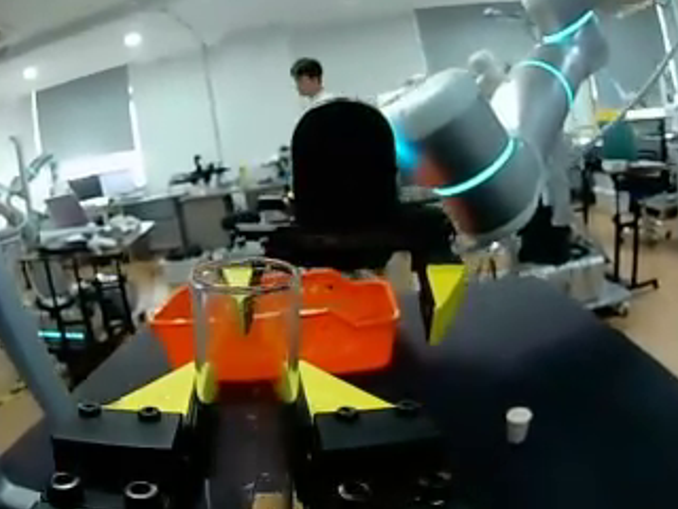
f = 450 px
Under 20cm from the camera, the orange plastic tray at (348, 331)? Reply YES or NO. NO
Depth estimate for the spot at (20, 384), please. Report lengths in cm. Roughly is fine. The camera is 194cm from the spot at (20, 384).
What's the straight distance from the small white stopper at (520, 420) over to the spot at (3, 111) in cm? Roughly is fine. I get 640cm.
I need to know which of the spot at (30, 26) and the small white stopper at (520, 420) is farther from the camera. The spot at (30, 26) sits farther back.
